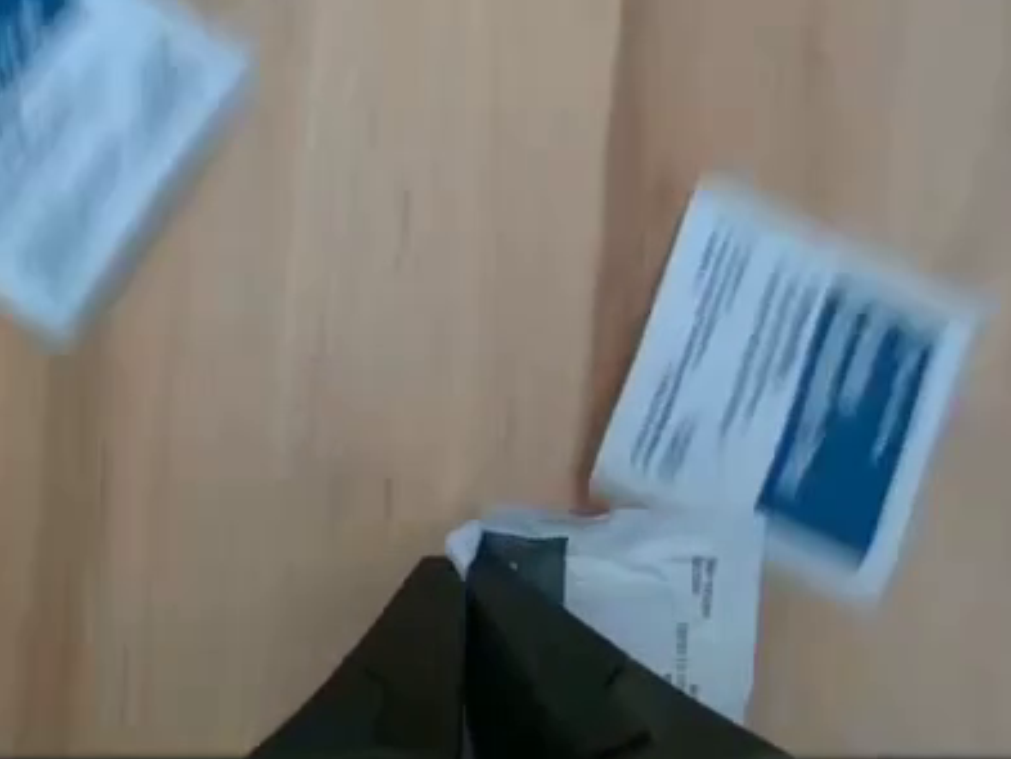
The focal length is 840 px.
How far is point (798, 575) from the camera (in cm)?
12.3
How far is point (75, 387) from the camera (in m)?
0.116
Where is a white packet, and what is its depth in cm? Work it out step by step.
Position in the image: (780, 412)
Edge pixels: (643, 337), (932, 445)
Span in pixels = sqrt((932 - 643)^2 + (445 - 337)^2) = 309 px
Actual span ≈ 4.8 cm
Depth = focal length * actual span / span in pixels = 840 * 4.8 / 309 = 13.0 cm
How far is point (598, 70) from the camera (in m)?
0.127
